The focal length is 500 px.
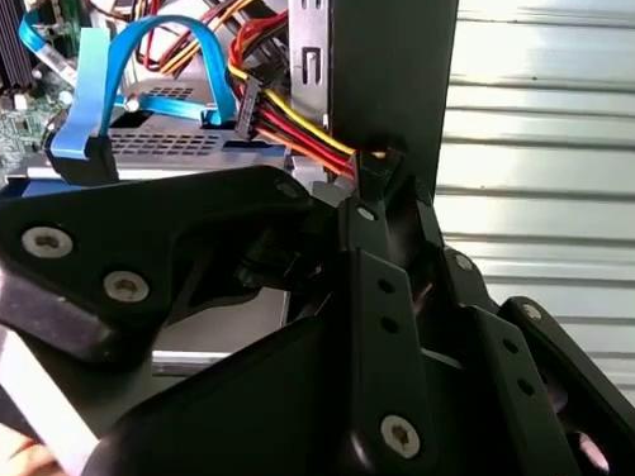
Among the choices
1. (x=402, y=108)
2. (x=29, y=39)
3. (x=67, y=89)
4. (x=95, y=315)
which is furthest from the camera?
(x=67, y=89)

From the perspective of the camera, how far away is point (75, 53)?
12.08 inches

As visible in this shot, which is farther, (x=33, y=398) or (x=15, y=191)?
(x=15, y=191)

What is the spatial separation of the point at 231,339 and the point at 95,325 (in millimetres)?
172

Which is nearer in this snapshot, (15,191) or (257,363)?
(257,363)

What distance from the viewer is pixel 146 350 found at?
2.89 inches

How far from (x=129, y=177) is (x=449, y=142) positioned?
0.727 feet

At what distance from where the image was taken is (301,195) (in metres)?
0.116

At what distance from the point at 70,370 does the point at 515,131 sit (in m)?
0.328

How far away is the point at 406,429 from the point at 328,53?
118 millimetres

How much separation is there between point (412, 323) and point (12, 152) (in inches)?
13.56

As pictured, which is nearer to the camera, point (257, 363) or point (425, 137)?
point (257, 363)

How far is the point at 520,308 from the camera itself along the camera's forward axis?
11.7 centimetres

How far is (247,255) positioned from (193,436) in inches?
2.01

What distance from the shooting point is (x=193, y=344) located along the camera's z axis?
0.229 m

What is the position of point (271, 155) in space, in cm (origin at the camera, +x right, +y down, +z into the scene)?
(-2.0, -3.6, 22.1)

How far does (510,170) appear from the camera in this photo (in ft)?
1.151

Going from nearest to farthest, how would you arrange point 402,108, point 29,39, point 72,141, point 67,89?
point 72,141, point 402,108, point 29,39, point 67,89

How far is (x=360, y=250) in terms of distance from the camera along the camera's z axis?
4.00 inches

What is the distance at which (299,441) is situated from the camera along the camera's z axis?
0.067 metres

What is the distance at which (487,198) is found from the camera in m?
0.364

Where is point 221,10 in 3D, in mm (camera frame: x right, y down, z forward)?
(-44, -105, 231)

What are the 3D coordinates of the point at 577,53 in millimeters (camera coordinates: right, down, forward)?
(164, -117, 304)
